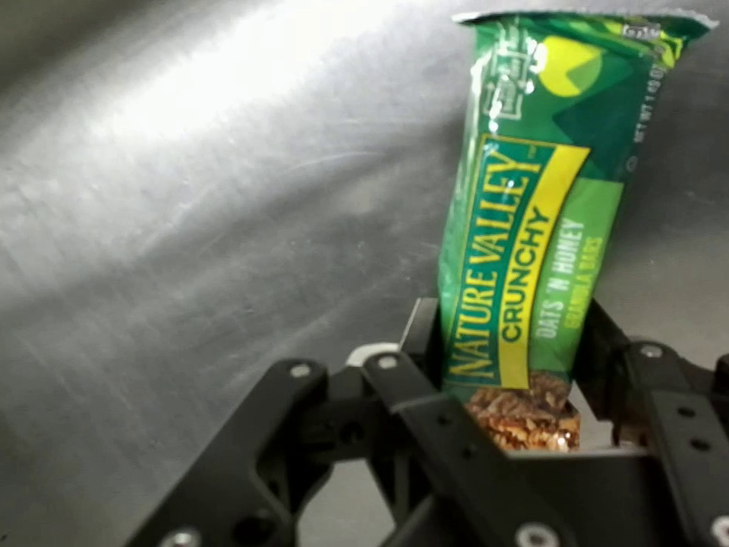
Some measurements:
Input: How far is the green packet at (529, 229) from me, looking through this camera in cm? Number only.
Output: 12.5
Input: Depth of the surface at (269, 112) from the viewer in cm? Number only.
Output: 16.8
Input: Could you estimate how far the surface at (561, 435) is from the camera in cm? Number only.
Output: 14.0
